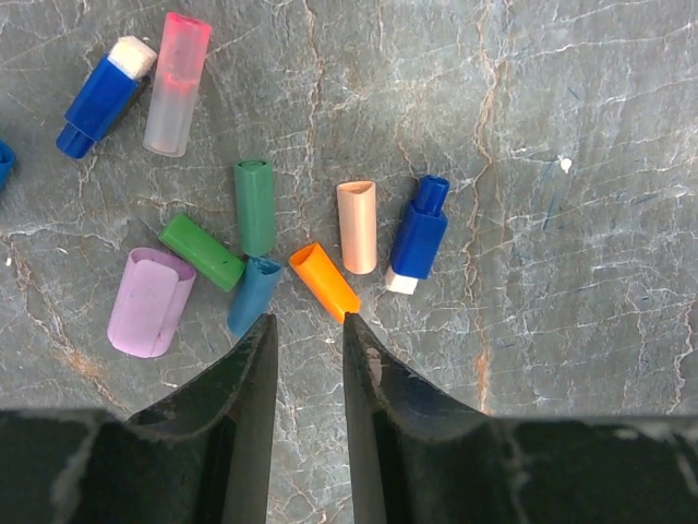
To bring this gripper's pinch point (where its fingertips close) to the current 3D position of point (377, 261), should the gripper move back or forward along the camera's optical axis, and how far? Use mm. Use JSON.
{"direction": "forward", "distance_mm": 27}

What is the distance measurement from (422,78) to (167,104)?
0.077 m

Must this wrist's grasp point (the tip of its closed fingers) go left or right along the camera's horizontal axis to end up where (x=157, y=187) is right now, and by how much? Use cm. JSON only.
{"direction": "left", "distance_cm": 5.2}

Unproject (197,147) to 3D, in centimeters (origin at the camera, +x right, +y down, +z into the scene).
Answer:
(-4.9, -3.7, 15.0)

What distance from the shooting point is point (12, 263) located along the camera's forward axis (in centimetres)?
16.5

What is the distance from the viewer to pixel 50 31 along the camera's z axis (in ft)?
0.427

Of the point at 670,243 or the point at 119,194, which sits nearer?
the point at 119,194

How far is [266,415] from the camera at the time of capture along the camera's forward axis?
0.129 metres

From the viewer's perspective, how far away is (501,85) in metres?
0.148

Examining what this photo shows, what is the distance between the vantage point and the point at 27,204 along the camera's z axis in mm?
154

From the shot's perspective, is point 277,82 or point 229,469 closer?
point 229,469

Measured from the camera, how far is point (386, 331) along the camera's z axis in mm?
191

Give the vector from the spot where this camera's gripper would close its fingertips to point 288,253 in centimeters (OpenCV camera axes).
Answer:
(-1.0, -2.2, 2.2)

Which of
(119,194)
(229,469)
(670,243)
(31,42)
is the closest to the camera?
(229,469)

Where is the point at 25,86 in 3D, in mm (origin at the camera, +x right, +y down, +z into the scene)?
(-99, -54, 137)

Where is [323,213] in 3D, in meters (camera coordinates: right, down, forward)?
(-0.009, -0.017, 0.164)

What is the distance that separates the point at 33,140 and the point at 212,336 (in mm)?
94

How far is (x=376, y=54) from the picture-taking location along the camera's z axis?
5.54 inches

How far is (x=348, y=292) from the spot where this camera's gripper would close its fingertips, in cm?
2.9

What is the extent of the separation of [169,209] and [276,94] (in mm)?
54

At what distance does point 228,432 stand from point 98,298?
0.413 ft

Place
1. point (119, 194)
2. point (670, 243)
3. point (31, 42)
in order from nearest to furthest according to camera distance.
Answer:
point (31, 42), point (119, 194), point (670, 243)

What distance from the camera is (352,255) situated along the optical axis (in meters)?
0.164

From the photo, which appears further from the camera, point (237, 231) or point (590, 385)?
point (590, 385)

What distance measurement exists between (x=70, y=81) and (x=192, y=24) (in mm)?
44

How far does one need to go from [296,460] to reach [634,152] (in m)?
0.188

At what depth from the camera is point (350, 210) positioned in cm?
15.5
